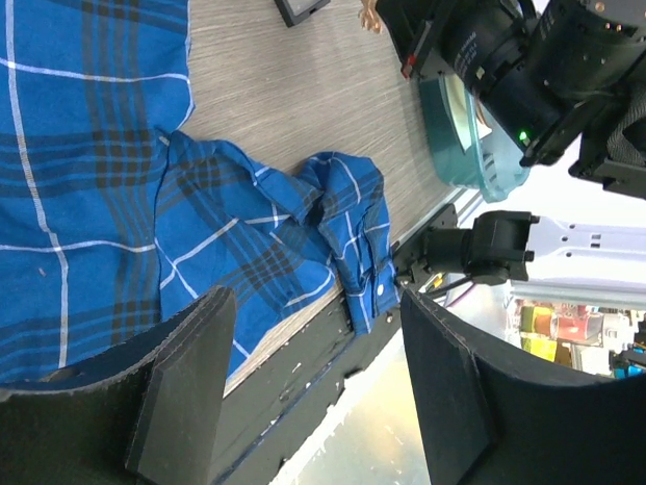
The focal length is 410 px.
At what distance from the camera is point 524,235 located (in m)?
0.473

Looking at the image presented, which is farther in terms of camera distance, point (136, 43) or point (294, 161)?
point (294, 161)

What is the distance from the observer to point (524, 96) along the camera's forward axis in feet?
0.864

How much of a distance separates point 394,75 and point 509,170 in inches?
11.91

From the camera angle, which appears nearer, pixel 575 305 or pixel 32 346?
pixel 32 346

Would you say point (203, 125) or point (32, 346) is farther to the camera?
point (203, 125)

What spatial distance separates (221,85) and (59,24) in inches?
4.65

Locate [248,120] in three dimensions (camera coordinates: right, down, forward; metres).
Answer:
(-0.066, -0.108, 0.360)

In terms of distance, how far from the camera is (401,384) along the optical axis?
547mm

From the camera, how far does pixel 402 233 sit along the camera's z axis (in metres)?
0.549

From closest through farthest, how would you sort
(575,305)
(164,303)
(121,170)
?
(121,170) → (164,303) → (575,305)

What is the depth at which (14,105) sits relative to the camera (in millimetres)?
231

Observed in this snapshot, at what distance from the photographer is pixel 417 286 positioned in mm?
563

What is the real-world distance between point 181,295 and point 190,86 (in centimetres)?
15.1

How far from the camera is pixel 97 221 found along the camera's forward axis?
0.247 metres

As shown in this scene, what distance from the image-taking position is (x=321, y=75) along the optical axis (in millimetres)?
430

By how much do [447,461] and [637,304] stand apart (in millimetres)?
832

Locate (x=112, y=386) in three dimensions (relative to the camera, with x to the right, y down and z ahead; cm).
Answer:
(-3.2, 2.2, 6.2)

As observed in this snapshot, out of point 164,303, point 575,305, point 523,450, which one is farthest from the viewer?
point 575,305

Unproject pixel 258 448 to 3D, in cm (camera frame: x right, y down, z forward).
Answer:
(-5.9, 18.7, 36.9)

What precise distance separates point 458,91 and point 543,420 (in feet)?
1.827

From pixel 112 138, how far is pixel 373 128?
321mm

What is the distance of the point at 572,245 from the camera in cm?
43.8
